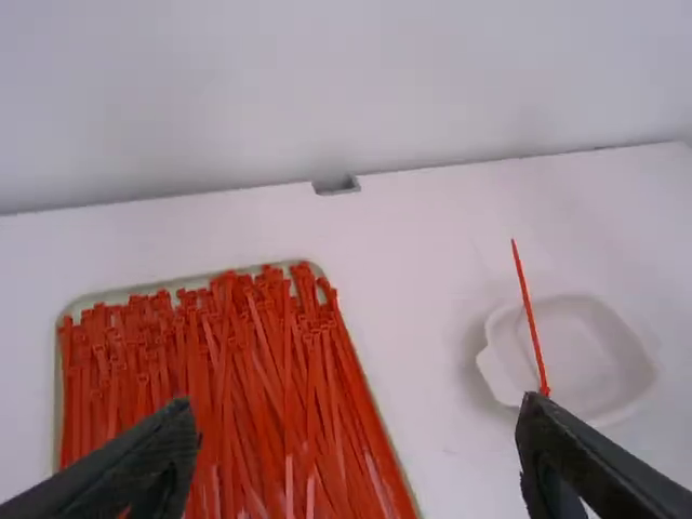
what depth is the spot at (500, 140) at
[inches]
27.7
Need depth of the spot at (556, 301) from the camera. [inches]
19.8
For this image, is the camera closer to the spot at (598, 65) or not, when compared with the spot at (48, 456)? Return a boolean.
False
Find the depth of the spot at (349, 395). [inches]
15.5
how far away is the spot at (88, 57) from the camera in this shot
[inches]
15.2
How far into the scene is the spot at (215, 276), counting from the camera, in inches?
17.5
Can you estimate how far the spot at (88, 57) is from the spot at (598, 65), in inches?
27.3
